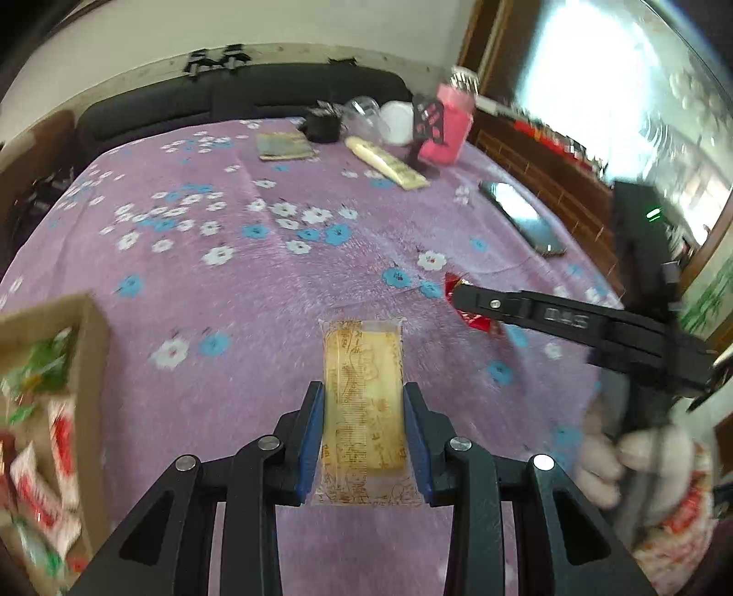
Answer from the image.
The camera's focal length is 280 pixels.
1. As seen in the photo, which lies farther from the camera: the surface at <363, 108> or the surface at <239, 418>?
surface at <363, 108>
2. does the camera sit more than 20 cm from the surface at <336, 485>
(Y/N)
N
3. Tell which is farther away: the surface at <140, 179> or the surface at <349, 411>.
surface at <140, 179>
4. Compute the depth of the surface at <199, 190> in camera coordinates. In centimetres, please.
26.6
5. Please give distance of the surface at <349, 411> from the surface at <140, 179>. In centimetres, please.
42.5
6. i need the depth for the surface at <176, 190>
In centimetres, please.
26.2
